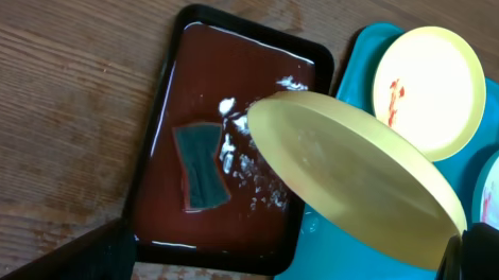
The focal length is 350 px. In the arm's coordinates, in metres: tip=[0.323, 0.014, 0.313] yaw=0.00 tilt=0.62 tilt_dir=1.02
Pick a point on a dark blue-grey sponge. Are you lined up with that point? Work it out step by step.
Dark blue-grey sponge: at (202, 168)
Where the gripper would land if it went straight down: (200, 161)
Offset right in the image ≈ 0.002 m
Offset up in the image ≈ -0.008 m
Image right, in the arm's axes = (cos(yaw), sin(yaw)) = (cos(0.00), sin(0.00)) = (1.000, 0.000)
Image up, in the arm's axes = (-sin(yaw), cos(yaw)) = (0.000, 1.000)
Move = offset right · image right + offset up · image up = 0.002 · (1.000, 0.000) + (-0.008) · (0.000, 1.000) = (0.002, -0.008) m
Target = tip + move = (0.323, 0.014) + (0.002, -0.008) = (0.325, 0.006) m
Length of the move = √(0.002² + (-0.008)²) = 0.008 m
Lined up (within 0.02 m)? 0.008 < 0.02, so yes
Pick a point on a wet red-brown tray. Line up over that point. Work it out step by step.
Wet red-brown tray: at (224, 62)
Where the gripper would land if it went straight down: (200, 161)
Offset right in the image ≈ 0.024 m
Offset up in the image ≈ 0.115 m
Image right, in the arm's axes = (cos(yaw), sin(yaw)) = (cos(0.00), sin(0.00)) = (1.000, 0.000)
Image up, in the arm's axes = (-sin(yaw), cos(yaw)) = (0.000, 1.000)
Move = offset right · image right + offset up · image up = 0.024 · (1.000, 0.000) + 0.115 · (0.000, 1.000) = (0.024, 0.115) m
Target = tip + move = (0.323, 0.014) + (0.024, 0.115) = (0.347, 0.129) m
Length of the move = √(0.024² + 0.115²) = 0.117 m
Lined up before the move (within 0.02 m)? 0.117 ≥ 0.02, so no
